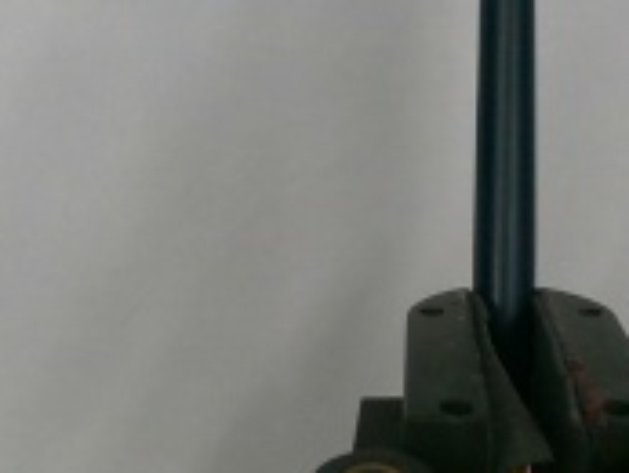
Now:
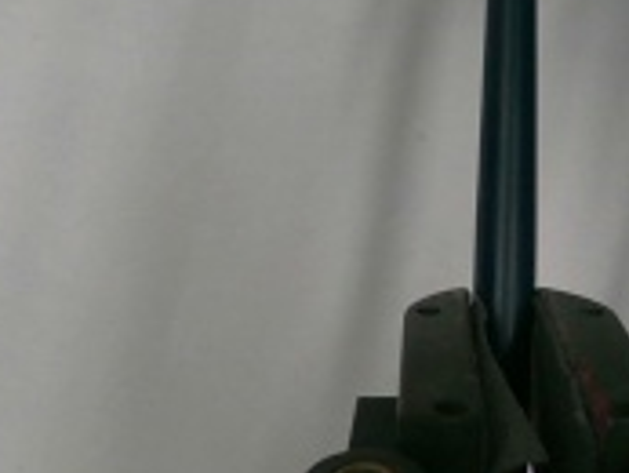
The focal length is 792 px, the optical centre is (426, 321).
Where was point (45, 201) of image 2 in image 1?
out of view
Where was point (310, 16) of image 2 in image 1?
out of view
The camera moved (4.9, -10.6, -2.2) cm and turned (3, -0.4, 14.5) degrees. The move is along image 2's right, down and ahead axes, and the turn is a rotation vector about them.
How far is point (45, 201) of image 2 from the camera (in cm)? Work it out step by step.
Same point in image 1: out of view, so can't triangulate
Depth by eye ~ 16.9 cm
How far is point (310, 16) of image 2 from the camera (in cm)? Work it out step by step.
Same point in image 1: out of view, so can't triangulate
Depth by eye ~ 16.4 cm
